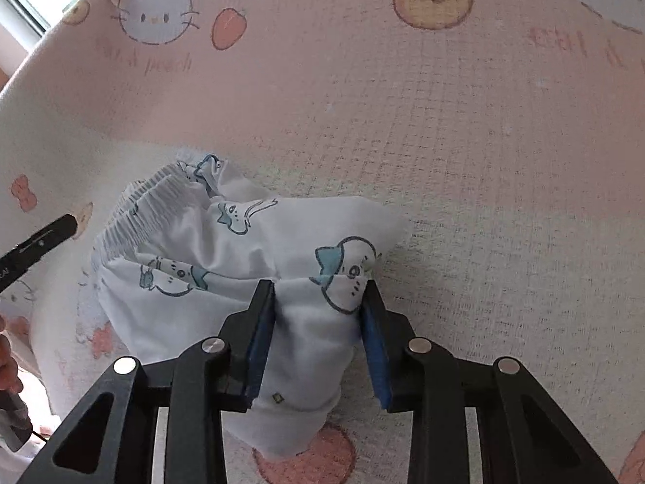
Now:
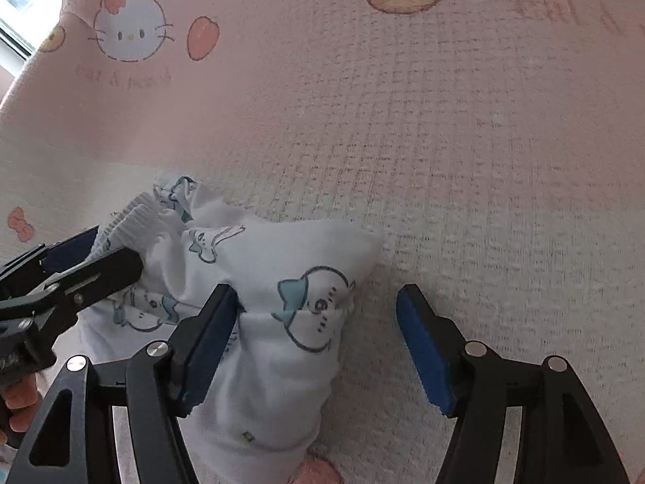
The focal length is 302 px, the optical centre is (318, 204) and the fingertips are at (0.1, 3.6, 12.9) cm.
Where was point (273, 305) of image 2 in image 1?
[309, 270]
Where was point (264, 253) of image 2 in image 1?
[300, 224]
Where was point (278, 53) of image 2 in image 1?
[307, 52]
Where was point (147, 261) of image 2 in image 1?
[177, 230]
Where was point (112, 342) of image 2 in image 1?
[133, 306]
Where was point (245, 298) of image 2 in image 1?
[280, 266]
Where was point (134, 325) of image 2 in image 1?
[162, 289]
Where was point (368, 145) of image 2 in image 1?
[391, 142]
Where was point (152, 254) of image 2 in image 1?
[182, 223]
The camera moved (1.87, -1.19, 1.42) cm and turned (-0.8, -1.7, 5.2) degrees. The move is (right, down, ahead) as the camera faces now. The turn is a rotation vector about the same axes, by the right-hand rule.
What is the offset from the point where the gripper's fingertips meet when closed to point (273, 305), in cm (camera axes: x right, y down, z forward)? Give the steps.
Same point in image 1: (309, 270)
Lens distortion: small
With the camera's turn undone = (309, 270) rotated by (0.8, 1.7, -5.2) degrees = (324, 266)
Disparity in x = 324 - 273 = 51 px
Pixels from centre = 324 - 318 = 6 px
Depth = (focal length · move right - pixels from centre · move ahead) / disparity = (302 · 1.87 - 6 · 1.42) / 51 = (564.74 - 8.52) / 51 = 556.22 / 51 = 10.9 cm
Right of the camera ≈ -1.7 cm
Down from the camera ≈ 3.8 cm
Offset = (right, down, depth) - fingertips = (-1.7, 3.8, 10.9) - (0.1, 3.6, 12.9) = (-1.8, 0.2, -2.0) cm
Would closing now pinch that exact spot? yes
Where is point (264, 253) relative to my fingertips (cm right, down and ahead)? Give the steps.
Same point in image 1: (300, 224)
Lens distortion: small
With the camera's turn undone = (300, 224) rotated by (0.8, 1.7, -5.2) degrees = (311, 221)
Disparity in x = 311 - 264 = 47 px
Pixels from centre = 311 - 318 = -7 px
Depth = (focal length · move right - pixels from centre · move ahead) / disparity = (302 · 1.87 - (-7) · 1.42) / 47 = (564.74 - (-9.94)) / 47 = 574.68 / 47 = 12.2 cm
Right of the camera = (x - centre x) · depth / focal length = (264 - 318) · 12.2 / 302 = -2.2 cm
Down from the camera = (y - centre y) · depth / focal length = (253 - 204) · 12.2 / 302 = 2.0 cm
Offset = (right, down, depth) - fingertips = (-2.2, 2.0, 12.2) - (0.1, 3.6, 12.9) = (-2.3, -1.6, -0.7) cm
Would closing now pinch that exact spot? maybe
